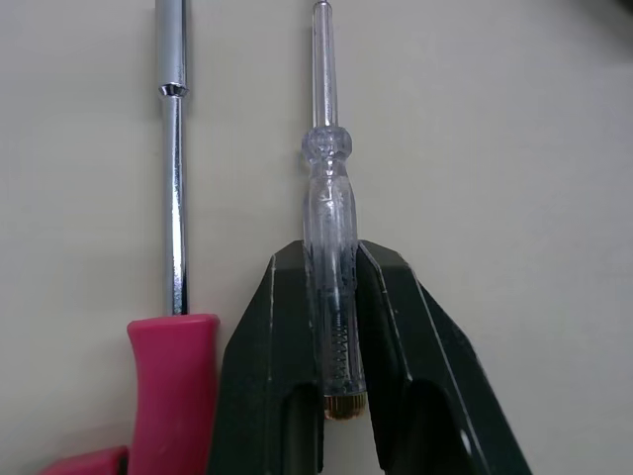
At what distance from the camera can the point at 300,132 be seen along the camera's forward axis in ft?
0.362

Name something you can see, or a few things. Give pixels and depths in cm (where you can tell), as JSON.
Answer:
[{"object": "pink-handled screwdriver", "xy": [175, 198], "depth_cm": 10.4}, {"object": "clear-handled screwdriver", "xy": [330, 198]}]

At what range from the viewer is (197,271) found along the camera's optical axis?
10.1 centimetres

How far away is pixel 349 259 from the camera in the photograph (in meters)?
0.095

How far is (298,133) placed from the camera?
0.110 m

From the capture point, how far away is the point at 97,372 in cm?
9.5

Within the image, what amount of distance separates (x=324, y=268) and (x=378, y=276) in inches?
0.84

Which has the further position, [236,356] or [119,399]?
[119,399]

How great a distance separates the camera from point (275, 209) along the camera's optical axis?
10.6 centimetres

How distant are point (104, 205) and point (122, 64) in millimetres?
42

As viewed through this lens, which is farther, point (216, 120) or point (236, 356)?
point (216, 120)

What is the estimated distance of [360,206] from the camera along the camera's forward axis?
0.348ft

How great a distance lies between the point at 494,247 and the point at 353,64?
67mm

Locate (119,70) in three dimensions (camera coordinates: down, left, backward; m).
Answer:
(-0.048, 0.057, -0.112)

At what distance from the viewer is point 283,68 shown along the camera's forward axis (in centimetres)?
11.4

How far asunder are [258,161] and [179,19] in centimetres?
5.1

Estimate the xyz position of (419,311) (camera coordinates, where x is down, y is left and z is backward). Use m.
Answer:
(0.013, -0.018, -0.066)
